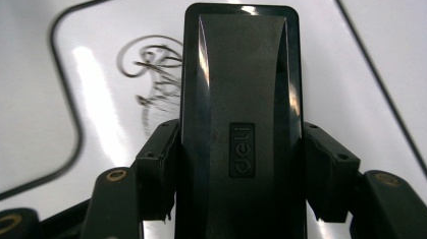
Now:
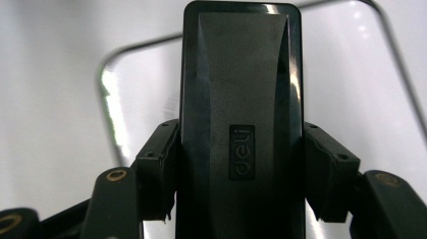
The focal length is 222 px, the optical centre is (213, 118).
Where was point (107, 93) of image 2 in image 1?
[59, 51]
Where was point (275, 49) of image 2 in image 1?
moved
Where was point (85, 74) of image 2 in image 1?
[36, 37]
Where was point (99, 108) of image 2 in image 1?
[52, 67]
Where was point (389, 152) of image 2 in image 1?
[337, 83]
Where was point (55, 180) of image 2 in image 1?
[12, 138]
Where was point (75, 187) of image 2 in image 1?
[33, 143]
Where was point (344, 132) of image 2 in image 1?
hidden
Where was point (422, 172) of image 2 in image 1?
[369, 99]
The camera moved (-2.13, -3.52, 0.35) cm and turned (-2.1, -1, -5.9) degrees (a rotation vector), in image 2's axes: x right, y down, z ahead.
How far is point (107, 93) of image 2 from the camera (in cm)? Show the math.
Match in image 1: (59, 51)
Lens distortion: small
Without the rotation = (59, 51) rotated by (2.1, 1, 5.9) degrees = (71, 27)
Disparity in y = 27 - 93 = -66 px
Pixels from centre = 27 - 118 = -91 px
Depth = (focal length * move down - pixels from centre * move ahead) / disparity = (222 * (-3.52) - (-91) * 0.35) / (-66) = (-781.44 - (-31.85)) / (-66) = -749.59 / (-66) = 11.4 cm
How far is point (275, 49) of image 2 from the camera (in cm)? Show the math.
Match in image 1: it moved, so can't triangulate
Estimated depth: about 8.0 cm
